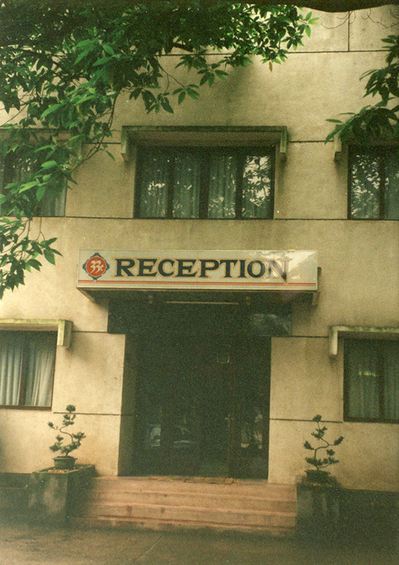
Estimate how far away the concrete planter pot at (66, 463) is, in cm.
898.4
